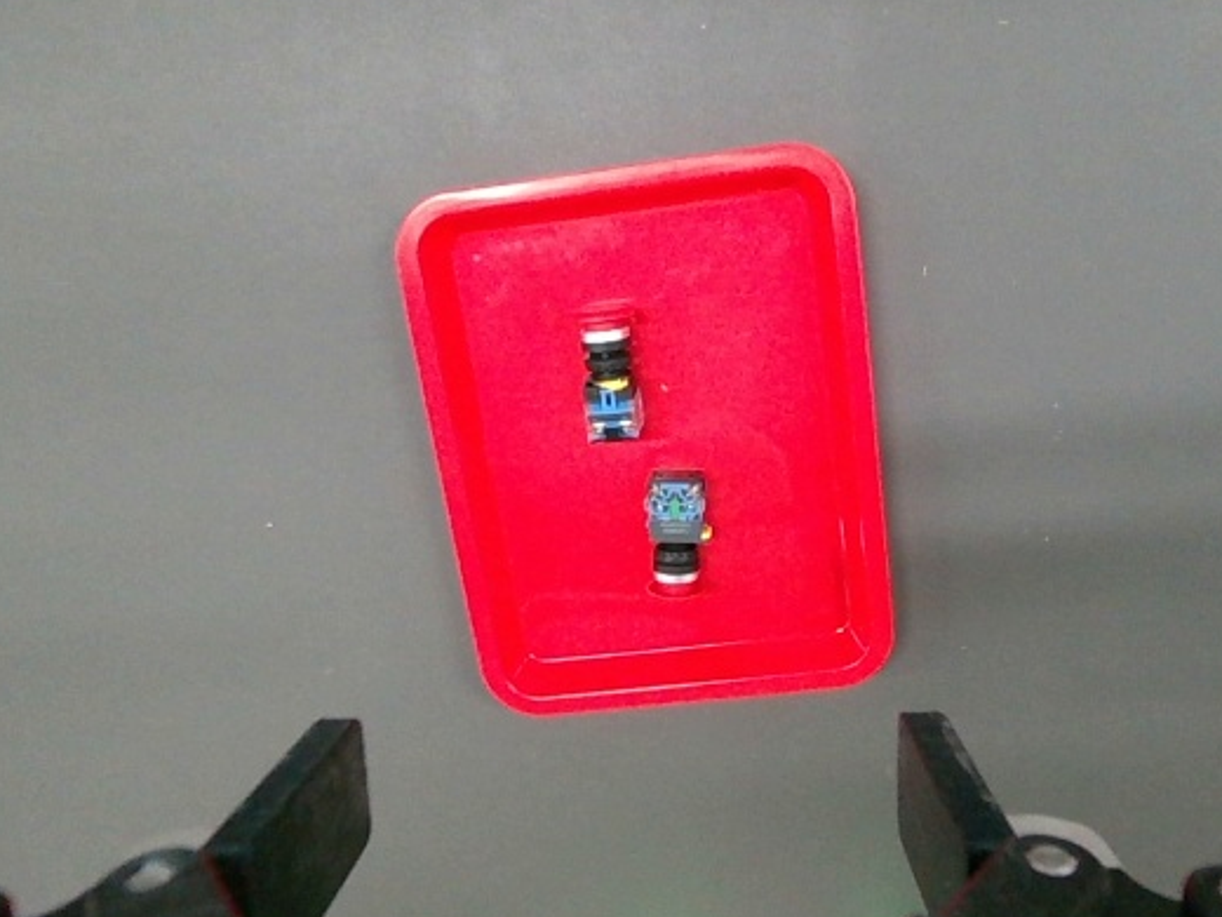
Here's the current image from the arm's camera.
width of the red tray near 724,255 (centimeters)	26.7
estimated depth of the red tray near 724,255 (centimeters)	54.3
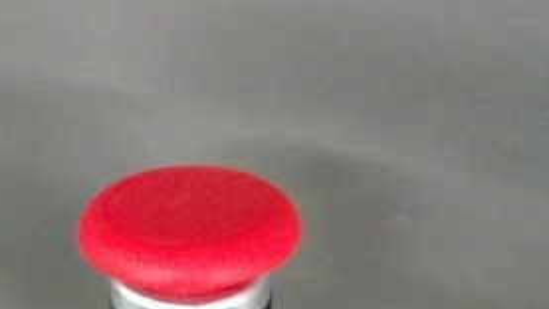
width of the red-capped button near 187,232 (centimeters)	3.7
estimated depth of the red-capped button near 187,232 (centimeters)	12.4
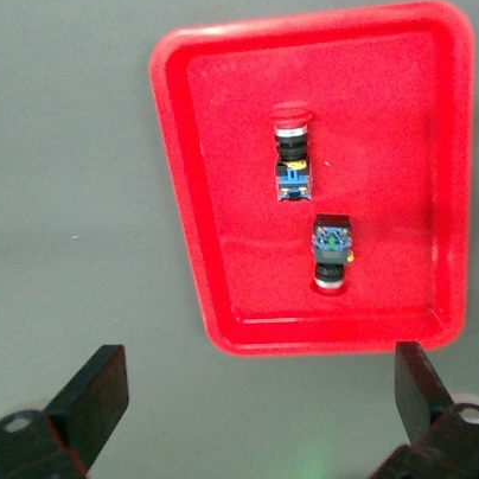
estimated depth of the red tray near 381,75 (centimeters)	39.7
